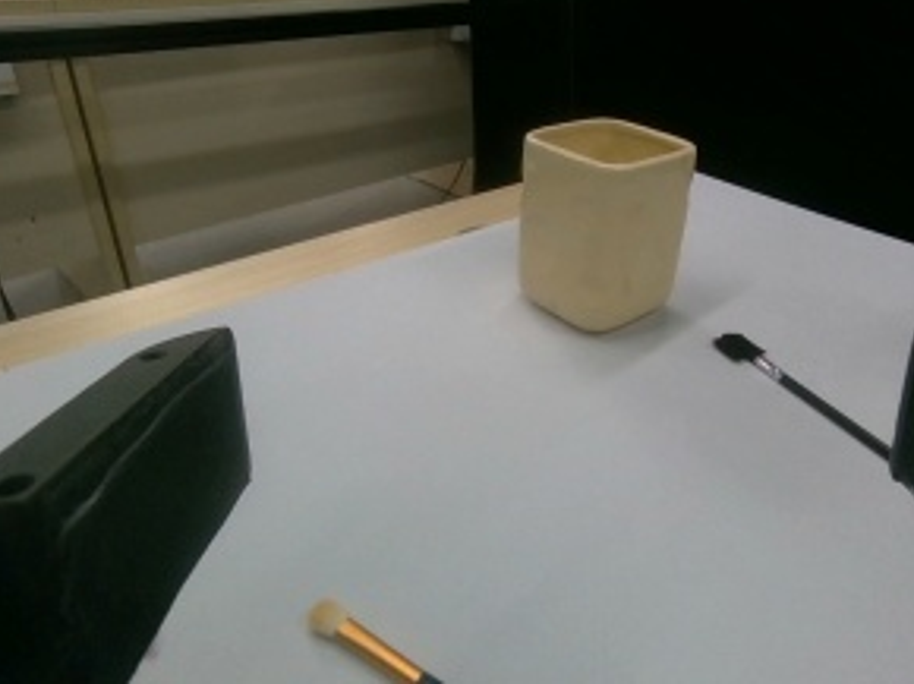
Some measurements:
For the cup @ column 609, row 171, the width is 10 cm.
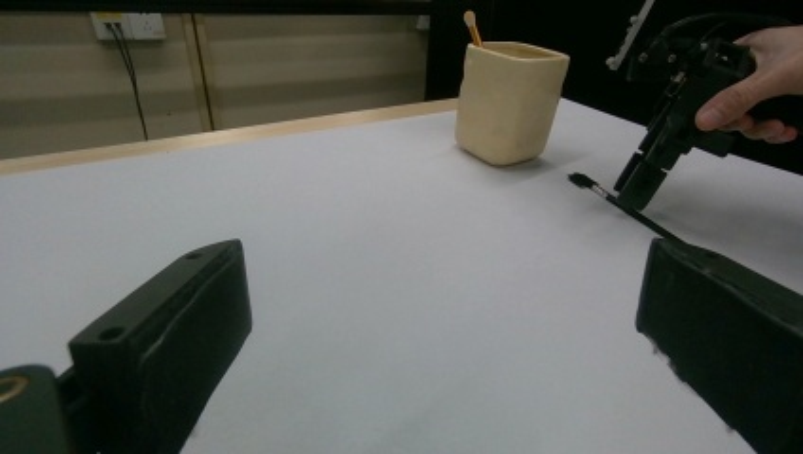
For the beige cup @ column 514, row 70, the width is 10 cm.
